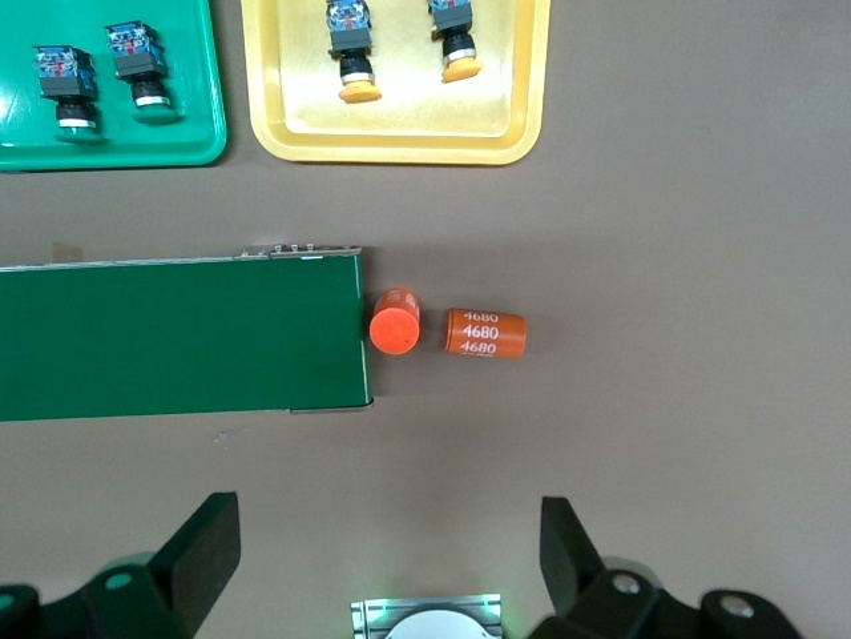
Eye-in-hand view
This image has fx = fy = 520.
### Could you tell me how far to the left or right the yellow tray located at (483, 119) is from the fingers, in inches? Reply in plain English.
About 2.6 inches right, I think.

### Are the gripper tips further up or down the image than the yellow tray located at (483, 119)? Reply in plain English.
The gripper tips are further down in the image.

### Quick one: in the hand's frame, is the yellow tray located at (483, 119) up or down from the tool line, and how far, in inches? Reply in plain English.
That's 8.5 inches up, gripper frame.

